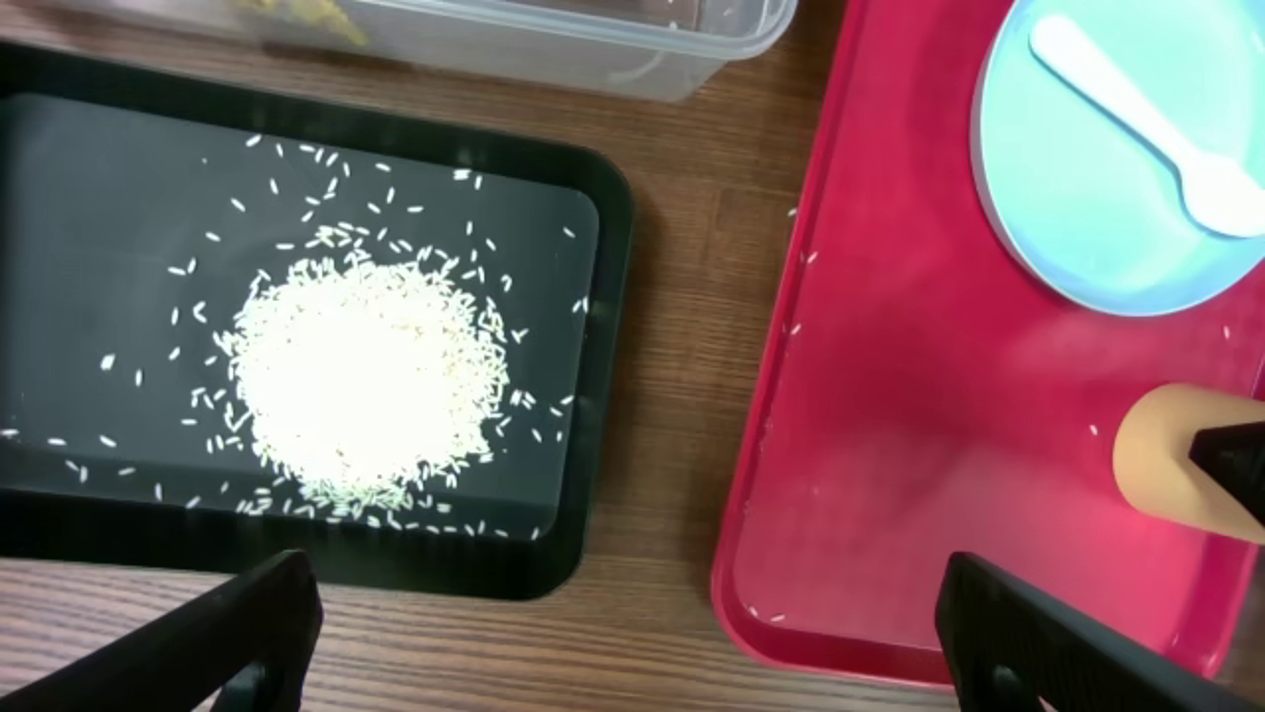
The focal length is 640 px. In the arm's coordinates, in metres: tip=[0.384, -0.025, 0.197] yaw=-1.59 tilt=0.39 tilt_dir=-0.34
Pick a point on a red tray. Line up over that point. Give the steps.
Red tray: at (951, 386)
Where the gripper would land: (573, 393)
Offset right in the image ≈ 0.192 m
Offset up in the image ≈ 0.001 m
Image right, in the arm's axes = (cos(yaw), sin(yaw)) = (cos(-1.59), sin(-1.59)) = (-0.019, -1.000)
Image up, in the arm's axes = (-sin(yaw), cos(yaw)) = (1.000, -0.019)
Move = offset right · image right + offset up · image up = 0.192 · (-0.019, -1.000) + 0.001 · (1.000, -0.019) = (-0.003, -0.192) m
New position = tip + move = (0.384, -0.025) + (-0.003, -0.192) = (0.381, -0.217) m
Length of the move = √((-0.003)² + (-0.192)²) = 0.192 m
Lined up before the move (within 0.02 m)? 0.192 ≥ 0.02, so no
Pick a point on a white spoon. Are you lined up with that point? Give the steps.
White spoon: at (1222, 196)
Where the gripper would land: (573, 393)
Offset right in the image ≈ 0.328 m
Offset up in the image ≈ 0.098 m
Image right, in the arm's axes = (cos(yaw), sin(yaw)) = (cos(-1.59), sin(-1.59)) = (-0.019, -1.000)
Image up, in the arm's axes = (-sin(yaw), cos(yaw)) = (1.000, -0.019)
Move = offset right · image right + offset up · image up = 0.328 · (-0.019, -1.000) + 0.098 · (1.000, -0.019) = (0.092, -0.330) m
New position = tip + move = (0.384, -0.025) + (0.092, -0.330) = (0.476, -0.355) m
Length of the move = √(0.092² + (-0.330)²) = 0.343 m
Lined up (within 0.02 m)? 0.343 ≥ 0.02, so no
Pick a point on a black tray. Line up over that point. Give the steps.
Black tray: at (68, 521)
Where the gripper would land: (573, 393)
Offset right in the image ≈ -0.214 m
Offset up in the image ≈ -0.053 m
Image right, in the arm's axes = (cos(yaw), sin(yaw)) = (cos(-1.59), sin(-1.59)) = (-0.019, -1.000)
Image up, in the arm's axes = (-sin(yaw), cos(yaw)) = (1.000, -0.019)
Move = offset right · image right + offset up · image up = -0.214 · (-0.019, -1.000) + (-0.053) · (1.000, -0.019) = (-0.049, 0.215) m
New position = tip + move = (0.384, -0.025) + (-0.049, 0.215) = (0.335, 0.190) m
Length of the move = √((-0.049)² + 0.215²) = 0.221 m
Lined up before the move (within 0.02 m)? 0.221 ≥ 0.02, so no
